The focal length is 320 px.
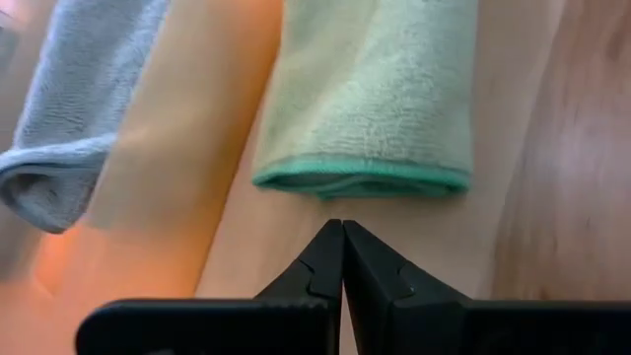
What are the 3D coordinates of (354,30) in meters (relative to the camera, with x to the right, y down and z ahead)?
(0.015, -0.061, 0.128)

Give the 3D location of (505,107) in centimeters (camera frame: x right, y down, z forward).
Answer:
(7.0, -2.7, 11.8)

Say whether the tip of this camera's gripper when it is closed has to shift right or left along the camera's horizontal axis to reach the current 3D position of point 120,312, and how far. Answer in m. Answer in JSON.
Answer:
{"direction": "left", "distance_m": 0.031}

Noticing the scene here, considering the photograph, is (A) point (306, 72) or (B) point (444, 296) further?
(A) point (306, 72)

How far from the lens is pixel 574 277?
0.318ft

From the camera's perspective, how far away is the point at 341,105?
11.5 cm

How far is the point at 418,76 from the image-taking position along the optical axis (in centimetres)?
10.8

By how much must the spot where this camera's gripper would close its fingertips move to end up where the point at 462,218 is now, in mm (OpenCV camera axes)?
(42, -5, 6)

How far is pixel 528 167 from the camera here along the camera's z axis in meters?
0.110

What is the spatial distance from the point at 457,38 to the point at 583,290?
0.092 m

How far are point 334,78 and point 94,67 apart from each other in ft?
0.439

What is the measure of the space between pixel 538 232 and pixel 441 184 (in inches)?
1.36

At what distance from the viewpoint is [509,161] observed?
4.46 inches

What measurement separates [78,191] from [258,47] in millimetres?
117

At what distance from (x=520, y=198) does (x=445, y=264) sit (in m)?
0.034

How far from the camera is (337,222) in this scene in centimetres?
10.3

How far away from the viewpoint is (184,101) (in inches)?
6.07

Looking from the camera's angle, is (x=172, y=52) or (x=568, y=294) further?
(x=172, y=52)

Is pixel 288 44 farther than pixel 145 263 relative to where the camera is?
No

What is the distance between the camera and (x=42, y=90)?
0.164 metres

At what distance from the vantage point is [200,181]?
160mm

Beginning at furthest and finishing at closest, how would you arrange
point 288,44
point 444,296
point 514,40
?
point 288,44, point 514,40, point 444,296

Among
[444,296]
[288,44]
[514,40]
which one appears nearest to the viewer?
[444,296]

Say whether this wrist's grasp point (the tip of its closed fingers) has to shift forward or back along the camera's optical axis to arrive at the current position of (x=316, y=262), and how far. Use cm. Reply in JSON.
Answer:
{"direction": "back", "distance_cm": 3.7}

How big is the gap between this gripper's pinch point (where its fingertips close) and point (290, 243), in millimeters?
43

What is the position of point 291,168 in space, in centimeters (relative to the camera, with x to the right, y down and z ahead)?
(-0.9, -0.4, 11.4)

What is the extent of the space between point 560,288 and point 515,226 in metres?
0.022
